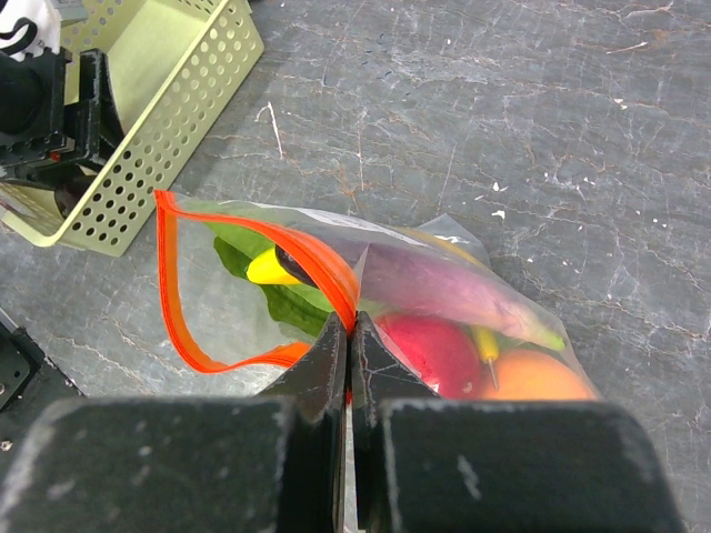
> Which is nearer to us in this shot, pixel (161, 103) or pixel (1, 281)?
pixel (161, 103)
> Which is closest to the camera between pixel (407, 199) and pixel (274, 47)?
pixel (407, 199)
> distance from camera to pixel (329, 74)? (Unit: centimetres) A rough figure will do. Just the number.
43
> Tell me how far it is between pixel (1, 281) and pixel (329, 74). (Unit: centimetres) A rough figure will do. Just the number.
40
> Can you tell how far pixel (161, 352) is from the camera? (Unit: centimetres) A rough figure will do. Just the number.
40
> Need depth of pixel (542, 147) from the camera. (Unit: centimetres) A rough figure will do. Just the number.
37
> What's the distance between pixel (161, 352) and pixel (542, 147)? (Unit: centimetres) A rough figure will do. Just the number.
39
